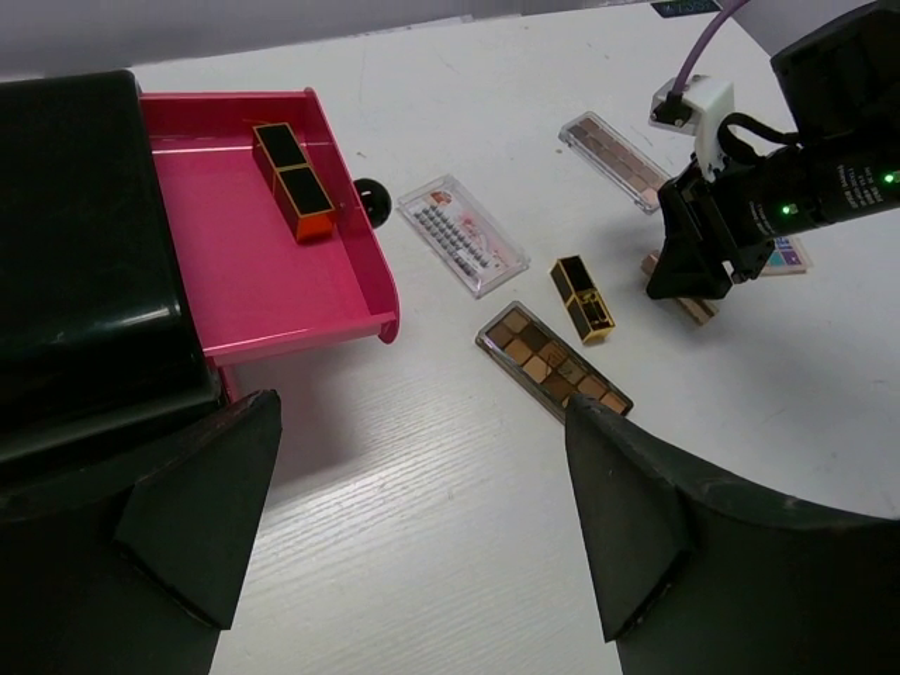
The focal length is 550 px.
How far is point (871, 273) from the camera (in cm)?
56.5
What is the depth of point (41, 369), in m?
0.21
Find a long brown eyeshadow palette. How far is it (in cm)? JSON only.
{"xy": [551, 371], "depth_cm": 44.7}
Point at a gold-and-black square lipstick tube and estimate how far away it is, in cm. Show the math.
Location: (585, 305)
Edge pixels: (562, 259), (602, 339)
Apparent size = sqrt((602 - 562)^2 + (339 - 259)^2) = 89 px
True size: about 7.9 cm
Distance = focal length * true size / apparent size = 550 * 7.9 / 89 = 48.8 cm
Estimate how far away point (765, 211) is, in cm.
37.7
